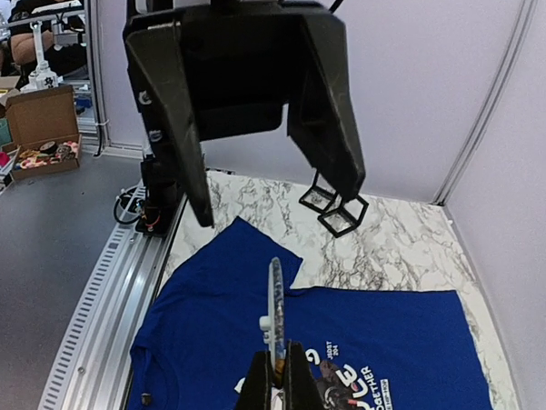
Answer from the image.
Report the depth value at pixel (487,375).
45.0 centimetres
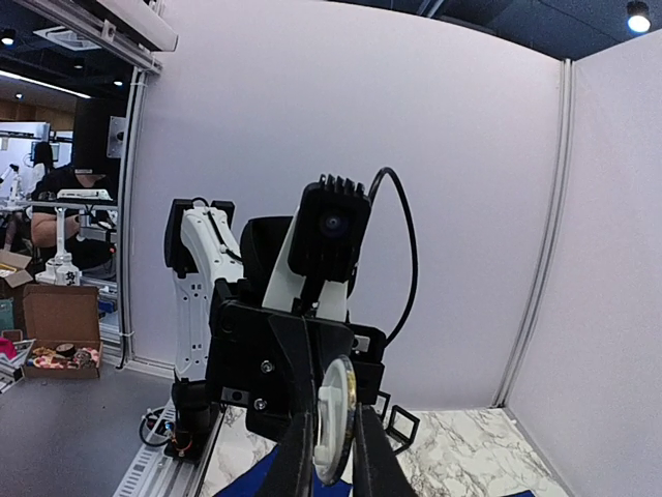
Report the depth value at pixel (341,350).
16.7 centimetres
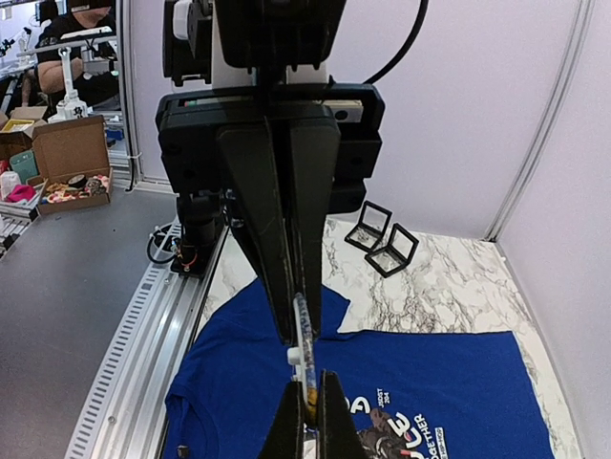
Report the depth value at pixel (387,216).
74.4 centimetres
